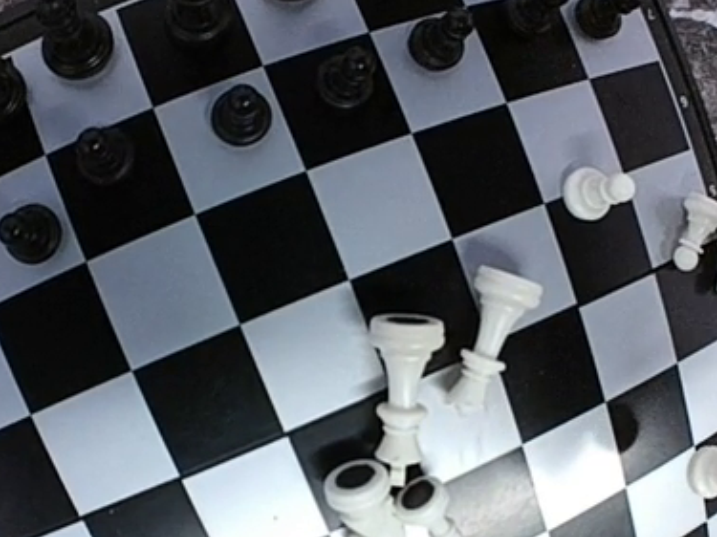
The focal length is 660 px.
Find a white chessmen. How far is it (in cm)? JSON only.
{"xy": [507, 297], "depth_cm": 16.5}
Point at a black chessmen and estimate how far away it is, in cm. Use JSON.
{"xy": [77, 42], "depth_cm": 14.5}
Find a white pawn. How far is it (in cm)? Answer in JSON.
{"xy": [591, 192], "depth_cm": 17.6}
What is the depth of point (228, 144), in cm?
16.4
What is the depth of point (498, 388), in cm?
18.6
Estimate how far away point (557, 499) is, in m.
0.194
